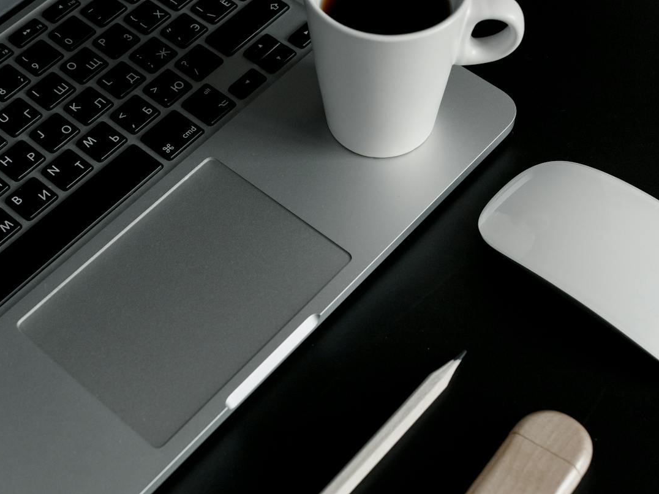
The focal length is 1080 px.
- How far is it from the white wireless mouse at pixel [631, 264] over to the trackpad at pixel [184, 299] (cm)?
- The segment joining the white wireless mouse at pixel [631, 264] and the trackpad at pixel [184, 299] has a length of 15.5 cm.
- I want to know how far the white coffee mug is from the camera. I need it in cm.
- The camera's distance to the white coffee mug comes out to 35.7 cm.
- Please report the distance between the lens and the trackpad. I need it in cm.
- Seen from the camera, the trackpad lies at a depth of 37.8 cm.
